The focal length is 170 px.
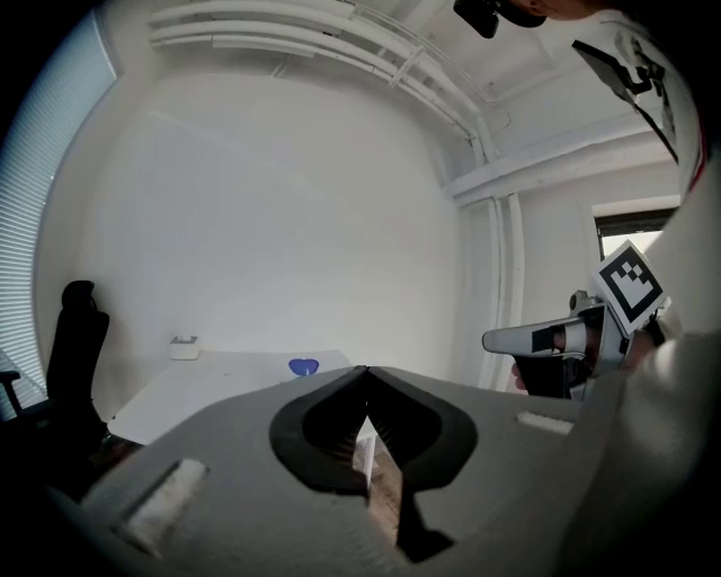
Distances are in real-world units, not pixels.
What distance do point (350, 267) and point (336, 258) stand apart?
0.098 meters

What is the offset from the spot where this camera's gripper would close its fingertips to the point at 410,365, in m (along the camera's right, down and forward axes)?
(0.363, 0.537, 1.059)

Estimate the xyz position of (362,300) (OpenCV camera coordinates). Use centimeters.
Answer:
(0.9, 8.1, 98.1)

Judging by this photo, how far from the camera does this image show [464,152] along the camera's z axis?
1437 mm

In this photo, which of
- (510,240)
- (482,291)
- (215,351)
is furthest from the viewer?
(482,291)

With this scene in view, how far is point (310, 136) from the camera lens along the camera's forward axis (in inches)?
31.93

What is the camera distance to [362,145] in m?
0.970

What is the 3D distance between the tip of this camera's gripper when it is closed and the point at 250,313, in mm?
806

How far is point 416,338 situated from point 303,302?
32.94 inches

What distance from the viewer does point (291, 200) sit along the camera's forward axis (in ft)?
2.590

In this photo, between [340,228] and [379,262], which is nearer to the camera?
[340,228]

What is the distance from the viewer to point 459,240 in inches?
56.40

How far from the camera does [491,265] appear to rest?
4.008 feet

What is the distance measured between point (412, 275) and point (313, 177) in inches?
34.79

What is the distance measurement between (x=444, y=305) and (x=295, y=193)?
1338 millimetres

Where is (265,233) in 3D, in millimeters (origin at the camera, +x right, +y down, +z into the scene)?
(-460, -254, 740)

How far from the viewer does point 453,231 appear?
1.396 m

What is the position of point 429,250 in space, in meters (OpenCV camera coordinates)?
(0.531, -0.274, 1.239)

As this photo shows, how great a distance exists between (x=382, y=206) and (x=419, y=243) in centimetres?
38.6

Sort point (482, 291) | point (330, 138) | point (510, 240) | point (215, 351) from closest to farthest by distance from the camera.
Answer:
1. point (215, 351)
2. point (330, 138)
3. point (510, 240)
4. point (482, 291)

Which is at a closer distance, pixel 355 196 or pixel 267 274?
pixel 267 274

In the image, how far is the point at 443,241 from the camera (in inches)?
51.98

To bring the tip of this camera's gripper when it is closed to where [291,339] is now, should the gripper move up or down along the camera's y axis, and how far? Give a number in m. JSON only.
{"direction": "down", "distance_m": 0.217}

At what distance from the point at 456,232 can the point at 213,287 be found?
1.822m

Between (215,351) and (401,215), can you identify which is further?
(401,215)

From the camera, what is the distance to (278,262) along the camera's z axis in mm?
774

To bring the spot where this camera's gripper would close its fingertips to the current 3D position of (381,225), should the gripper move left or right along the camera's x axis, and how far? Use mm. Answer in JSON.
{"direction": "right", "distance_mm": 123}
